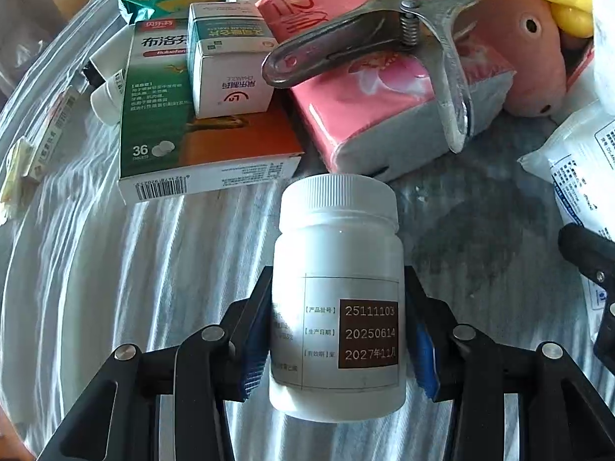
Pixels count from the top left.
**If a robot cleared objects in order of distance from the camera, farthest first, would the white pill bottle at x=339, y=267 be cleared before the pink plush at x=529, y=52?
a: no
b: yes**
a: no

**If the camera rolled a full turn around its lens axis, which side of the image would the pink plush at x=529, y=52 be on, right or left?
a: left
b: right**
b: right

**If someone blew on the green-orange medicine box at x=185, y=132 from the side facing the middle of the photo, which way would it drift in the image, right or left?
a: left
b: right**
a: left

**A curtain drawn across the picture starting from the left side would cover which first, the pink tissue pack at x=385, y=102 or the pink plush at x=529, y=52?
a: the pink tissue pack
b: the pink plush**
a: the pink tissue pack

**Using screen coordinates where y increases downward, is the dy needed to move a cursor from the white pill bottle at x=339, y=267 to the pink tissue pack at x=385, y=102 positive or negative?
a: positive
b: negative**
b: negative

